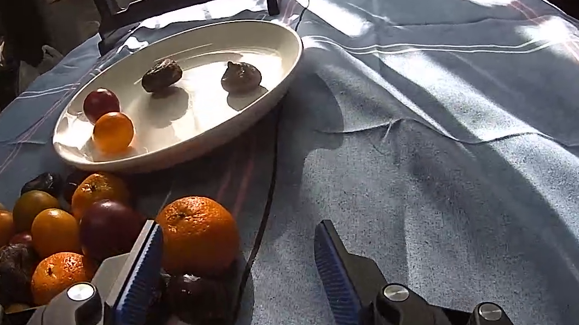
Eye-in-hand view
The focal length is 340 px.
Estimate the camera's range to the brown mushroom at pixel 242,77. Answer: Roughly 0.293 meters.
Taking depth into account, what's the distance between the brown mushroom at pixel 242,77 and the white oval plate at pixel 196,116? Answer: Estimated: 0.053 meters.
